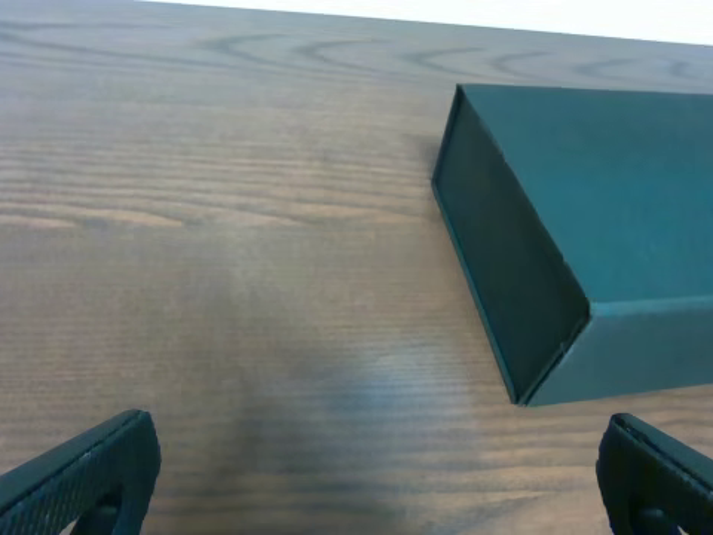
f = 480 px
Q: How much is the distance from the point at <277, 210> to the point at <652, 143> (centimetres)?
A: Best guess: 23.3 centimetres.
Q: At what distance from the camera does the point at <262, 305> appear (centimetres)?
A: About 27.2 centimetres.
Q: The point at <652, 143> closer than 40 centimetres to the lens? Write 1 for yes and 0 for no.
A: 1
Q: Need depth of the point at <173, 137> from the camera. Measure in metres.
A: I'd say 0.364 metres.
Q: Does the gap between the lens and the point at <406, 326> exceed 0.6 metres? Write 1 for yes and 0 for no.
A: 0
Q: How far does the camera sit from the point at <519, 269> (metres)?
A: Approximately 0.235 metres.
